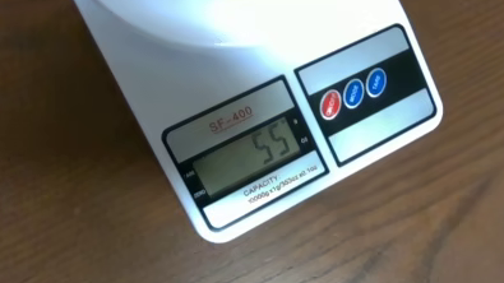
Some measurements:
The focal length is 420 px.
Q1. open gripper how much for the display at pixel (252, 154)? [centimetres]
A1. Maybe 1.9 cm.

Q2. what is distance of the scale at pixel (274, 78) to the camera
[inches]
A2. Roughly 8.2 in.

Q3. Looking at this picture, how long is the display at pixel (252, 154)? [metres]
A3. My estimate is 0.051 m.

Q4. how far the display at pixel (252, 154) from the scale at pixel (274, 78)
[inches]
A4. About 1.6 in, straight-line.

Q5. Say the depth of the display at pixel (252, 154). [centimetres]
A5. Roughly 20.6 cm.

